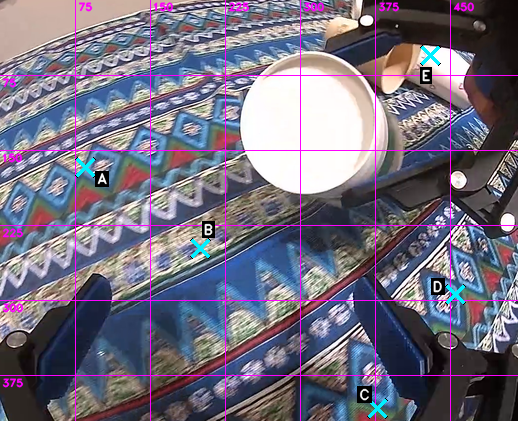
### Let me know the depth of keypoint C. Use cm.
12.9 cm.

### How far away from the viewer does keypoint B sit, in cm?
17.0 cm.

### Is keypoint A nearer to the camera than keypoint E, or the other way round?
Keypoint A.

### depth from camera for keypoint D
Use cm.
16.9 cm.

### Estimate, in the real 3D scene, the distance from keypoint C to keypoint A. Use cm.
24.5 cm.

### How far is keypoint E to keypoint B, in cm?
30.7 cm.

